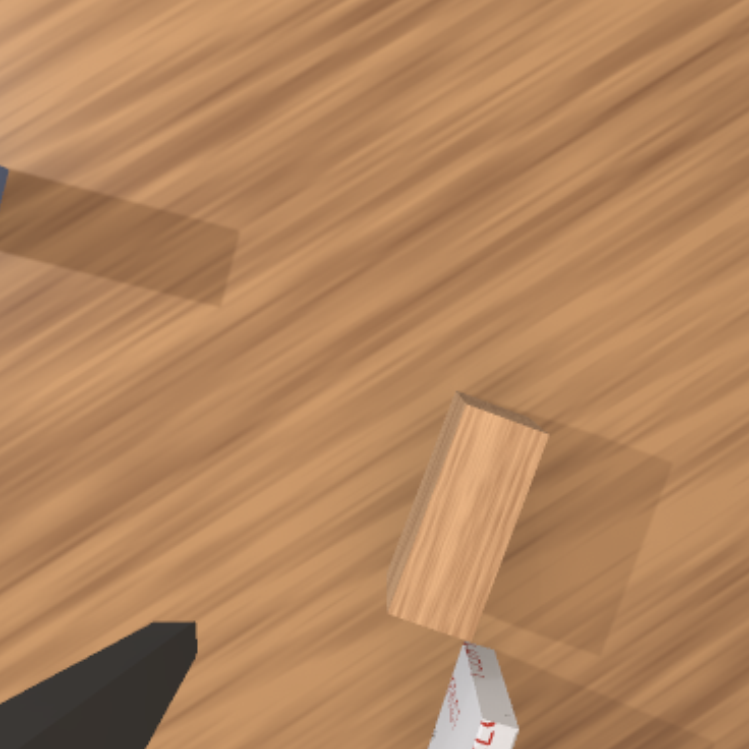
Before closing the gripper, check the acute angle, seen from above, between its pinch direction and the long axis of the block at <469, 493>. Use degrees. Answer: 68
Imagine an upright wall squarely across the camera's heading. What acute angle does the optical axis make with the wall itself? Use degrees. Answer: 5
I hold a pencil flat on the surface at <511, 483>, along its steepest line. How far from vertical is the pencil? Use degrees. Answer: 90
